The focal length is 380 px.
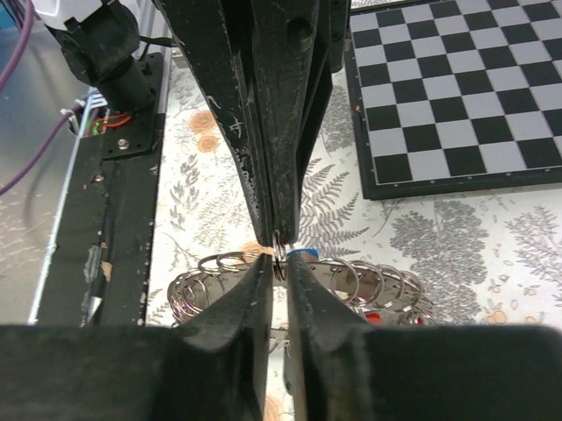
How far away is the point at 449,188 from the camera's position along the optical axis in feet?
1.232

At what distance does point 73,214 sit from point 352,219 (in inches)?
13.07

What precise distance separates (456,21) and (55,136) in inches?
22.32

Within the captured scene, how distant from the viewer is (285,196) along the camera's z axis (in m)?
0.141

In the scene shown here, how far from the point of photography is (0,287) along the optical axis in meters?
0.423

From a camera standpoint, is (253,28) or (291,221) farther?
(291,221)

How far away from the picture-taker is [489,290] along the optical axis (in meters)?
0.334

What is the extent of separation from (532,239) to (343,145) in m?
0.213

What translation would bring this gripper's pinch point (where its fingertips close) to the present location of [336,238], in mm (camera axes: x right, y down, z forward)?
(57, 8, 236)

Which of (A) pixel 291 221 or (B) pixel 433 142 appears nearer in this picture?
(A) pixel 291 221

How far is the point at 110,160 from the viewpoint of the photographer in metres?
0.494

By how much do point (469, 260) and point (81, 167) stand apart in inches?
18.55

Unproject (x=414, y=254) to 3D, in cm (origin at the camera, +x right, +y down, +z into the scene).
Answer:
(12.7, 4.3, 36.3)

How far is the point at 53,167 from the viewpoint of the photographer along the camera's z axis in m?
0.506

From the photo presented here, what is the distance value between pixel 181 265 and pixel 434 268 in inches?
9.94

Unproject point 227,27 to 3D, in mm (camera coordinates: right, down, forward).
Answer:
(-16, -55, 113)

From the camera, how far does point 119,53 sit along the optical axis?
0.446 meters

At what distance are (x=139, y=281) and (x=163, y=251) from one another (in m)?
0.040

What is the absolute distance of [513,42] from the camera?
17.77 inches

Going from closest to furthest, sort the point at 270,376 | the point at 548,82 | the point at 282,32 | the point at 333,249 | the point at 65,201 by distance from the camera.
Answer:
the point at 282,32 → the point at 270,376 → the point at 333,249 → the point at 548,82 → the point at 65,201

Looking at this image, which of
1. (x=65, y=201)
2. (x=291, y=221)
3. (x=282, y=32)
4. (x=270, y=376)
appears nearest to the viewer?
(x=282, y=32)

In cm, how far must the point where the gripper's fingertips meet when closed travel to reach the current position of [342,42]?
9.3

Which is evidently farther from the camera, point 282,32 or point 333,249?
point 333,249

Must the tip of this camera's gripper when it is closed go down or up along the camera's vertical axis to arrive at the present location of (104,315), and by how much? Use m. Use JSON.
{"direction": "down", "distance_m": 0.088}

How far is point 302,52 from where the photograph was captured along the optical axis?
0.380ft

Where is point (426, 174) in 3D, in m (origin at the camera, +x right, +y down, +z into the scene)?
(0.146, -0.036, 0.381)

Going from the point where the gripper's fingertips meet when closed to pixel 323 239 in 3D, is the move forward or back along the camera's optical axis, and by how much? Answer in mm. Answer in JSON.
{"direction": "forward", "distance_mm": 238}
